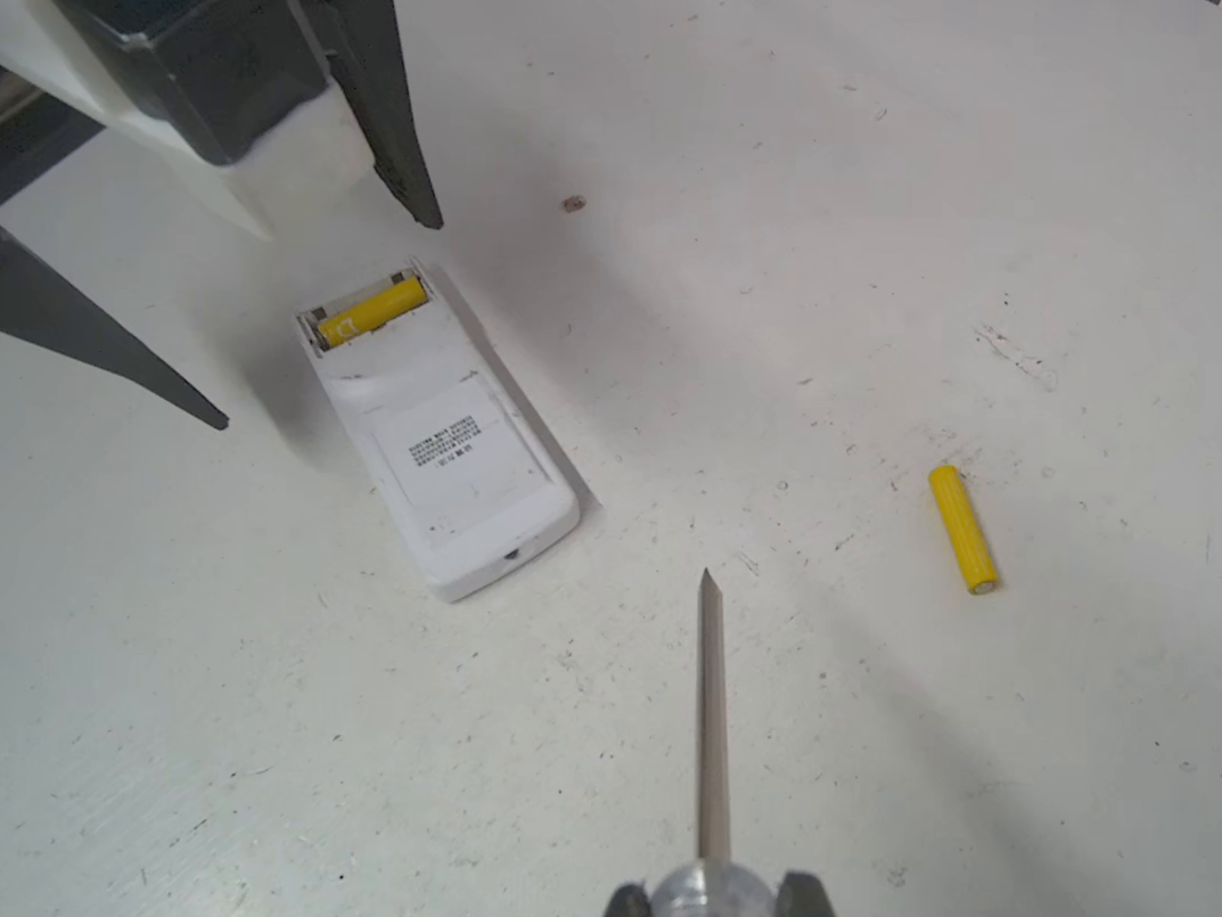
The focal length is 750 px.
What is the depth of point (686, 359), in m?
0.309
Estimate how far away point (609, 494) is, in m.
0.274
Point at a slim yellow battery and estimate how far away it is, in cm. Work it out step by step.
Position in the image: (959, 517)
Edges: (940, 467), (985, 590)
Span in pixels = √((985 − 940)² + (590 − 467)²) = 131 px
Physical span ≈ 4.3 cm
Distance = focal length × physical span / span in pixels = 750 × 4.3 / 131 = 24.6 cm
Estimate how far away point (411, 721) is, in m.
0.232
